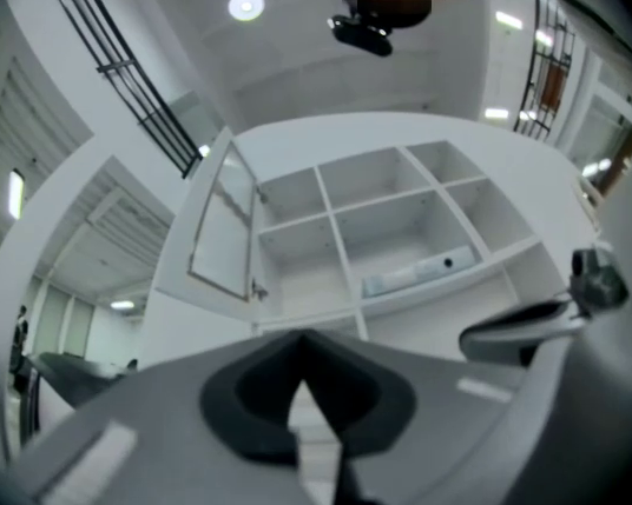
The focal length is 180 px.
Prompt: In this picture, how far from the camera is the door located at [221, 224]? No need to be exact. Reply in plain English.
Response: Estimated at 16 inches.

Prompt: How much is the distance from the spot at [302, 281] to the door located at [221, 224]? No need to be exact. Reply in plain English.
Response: About 17 inches apart.

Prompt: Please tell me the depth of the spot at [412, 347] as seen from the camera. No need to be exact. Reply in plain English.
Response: The camera is 22 inches from the spot at [412, 347].

